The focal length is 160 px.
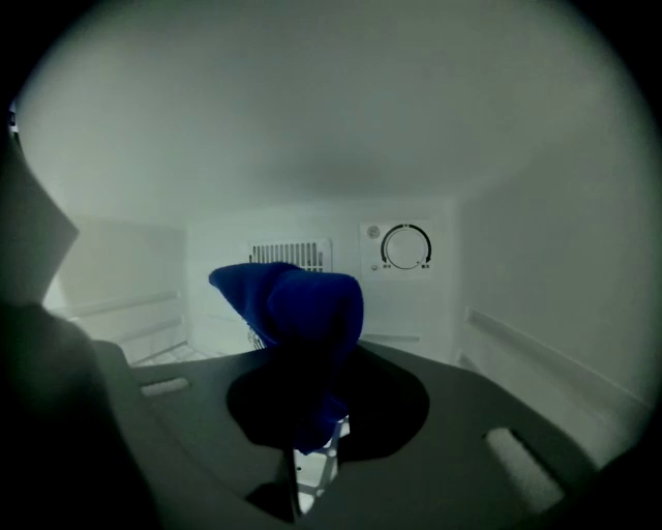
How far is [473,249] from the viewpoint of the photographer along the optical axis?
3.91 inches

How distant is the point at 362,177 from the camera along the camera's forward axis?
10.2 cm

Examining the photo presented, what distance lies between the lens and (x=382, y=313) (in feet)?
0.449

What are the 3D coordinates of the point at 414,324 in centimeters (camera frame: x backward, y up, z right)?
(-13.1, -5.9, 7.5)

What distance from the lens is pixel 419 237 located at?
12.6 cm

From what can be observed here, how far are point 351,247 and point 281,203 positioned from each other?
3.08 inches

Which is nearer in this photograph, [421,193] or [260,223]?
[421,193]

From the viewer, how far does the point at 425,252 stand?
125 millimetres

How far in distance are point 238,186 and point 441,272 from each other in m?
0.183

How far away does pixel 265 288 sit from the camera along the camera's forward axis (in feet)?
0.306

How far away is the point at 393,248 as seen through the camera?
0.131 metres

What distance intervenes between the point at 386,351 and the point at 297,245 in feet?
0.380

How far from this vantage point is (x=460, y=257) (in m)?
0.114

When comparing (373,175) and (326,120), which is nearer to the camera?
(326,120)

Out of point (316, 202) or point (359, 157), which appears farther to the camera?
point (316, 202)

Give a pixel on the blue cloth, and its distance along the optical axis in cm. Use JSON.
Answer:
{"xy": [295, 306], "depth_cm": 8.4}

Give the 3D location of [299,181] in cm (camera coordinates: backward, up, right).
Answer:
(-10.7, 5.9, -2.6)

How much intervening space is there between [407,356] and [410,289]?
70mm
